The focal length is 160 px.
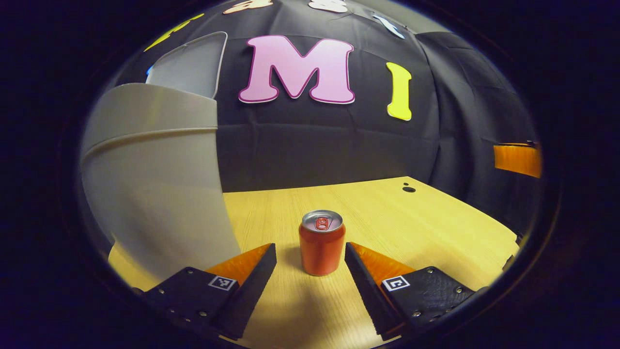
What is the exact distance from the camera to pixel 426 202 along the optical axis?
42.3 centimetres

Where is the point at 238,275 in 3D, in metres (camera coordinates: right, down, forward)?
(-0.051, 0.076, 0.081)

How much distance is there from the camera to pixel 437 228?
289 millimetres

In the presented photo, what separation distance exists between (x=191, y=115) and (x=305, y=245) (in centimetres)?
23.4

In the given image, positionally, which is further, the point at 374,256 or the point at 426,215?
the point at 426,215

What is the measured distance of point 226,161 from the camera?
444mm

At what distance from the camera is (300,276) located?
21.4cm

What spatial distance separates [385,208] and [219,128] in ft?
1.84

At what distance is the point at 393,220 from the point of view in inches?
13.85

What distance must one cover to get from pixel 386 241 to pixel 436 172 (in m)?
0.67

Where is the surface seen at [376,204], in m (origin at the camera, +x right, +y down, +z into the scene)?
(0.201, 0.087, 0.437)

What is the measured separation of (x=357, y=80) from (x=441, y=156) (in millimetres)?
625

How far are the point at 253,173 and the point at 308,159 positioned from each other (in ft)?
0.62

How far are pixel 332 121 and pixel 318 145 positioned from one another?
0.321ft

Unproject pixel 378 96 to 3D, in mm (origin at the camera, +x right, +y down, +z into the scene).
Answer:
(241, -337, 439)

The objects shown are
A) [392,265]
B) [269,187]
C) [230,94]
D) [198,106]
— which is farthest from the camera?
[269,187]

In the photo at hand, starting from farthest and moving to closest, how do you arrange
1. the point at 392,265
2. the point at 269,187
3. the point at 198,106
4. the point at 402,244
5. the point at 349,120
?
the point at 269,187
the point at 349,120
the point at 402,244
the point at 198,106
the point at 392,265

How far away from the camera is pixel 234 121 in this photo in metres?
0.39

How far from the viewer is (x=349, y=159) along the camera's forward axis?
539 mm

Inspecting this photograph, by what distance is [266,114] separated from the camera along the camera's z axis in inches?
15.83

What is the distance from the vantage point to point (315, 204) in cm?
45.2

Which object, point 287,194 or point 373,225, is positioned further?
point 287,194

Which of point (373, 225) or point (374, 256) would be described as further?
point (373, 225)
